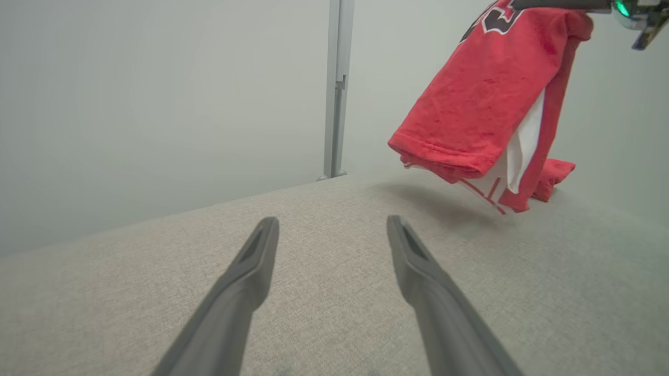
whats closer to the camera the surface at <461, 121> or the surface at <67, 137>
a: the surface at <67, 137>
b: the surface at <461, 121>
b: the surface at <461, 121>
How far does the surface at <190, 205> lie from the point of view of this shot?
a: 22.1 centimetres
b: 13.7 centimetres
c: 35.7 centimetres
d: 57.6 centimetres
d: 57.6 centimetres
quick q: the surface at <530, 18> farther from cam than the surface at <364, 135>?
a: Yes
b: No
b: No
